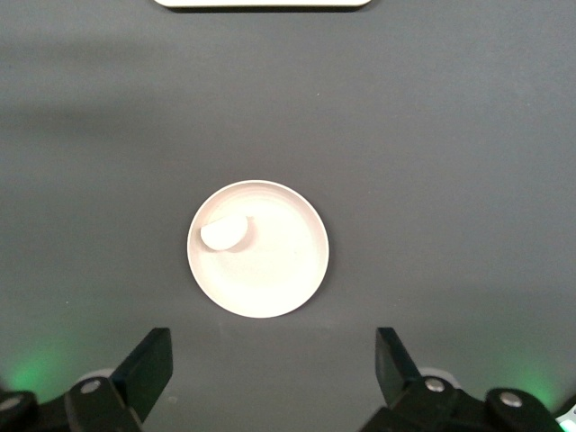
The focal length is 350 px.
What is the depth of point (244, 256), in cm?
50.3
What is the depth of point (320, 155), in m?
0.483
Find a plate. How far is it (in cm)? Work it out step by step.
Location: (263, 278)
Edges: (187, 248), (328, 248)
Size in pixels = 328 - 187 = 141 px
Actual size ≈ 19.6 cm
Depth = focal length · actual size / size in pixels = 350 · 19.6 / 141 = 48.7 cm
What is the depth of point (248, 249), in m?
0.501
